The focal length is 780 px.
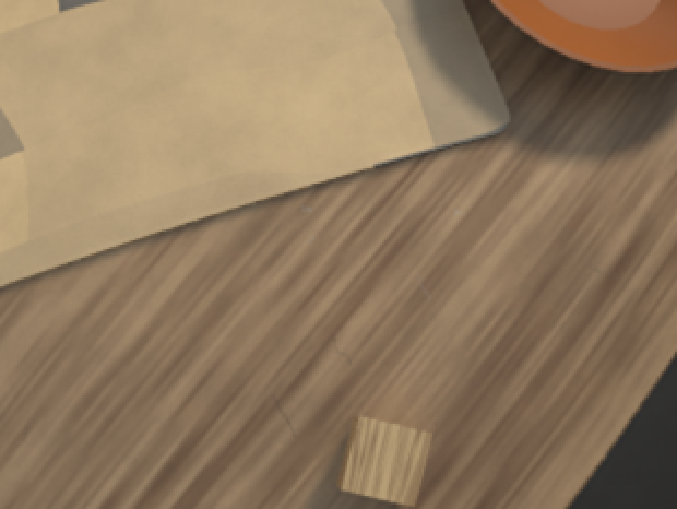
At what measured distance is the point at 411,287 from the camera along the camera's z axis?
32.6 centimetres

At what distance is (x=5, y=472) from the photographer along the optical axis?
0.982ft

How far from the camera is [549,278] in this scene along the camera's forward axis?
330mm

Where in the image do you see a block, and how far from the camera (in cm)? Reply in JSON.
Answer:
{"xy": [385, 462], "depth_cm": 28.1}

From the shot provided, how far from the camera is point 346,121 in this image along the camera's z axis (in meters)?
0.337

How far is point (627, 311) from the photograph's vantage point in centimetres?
32.9
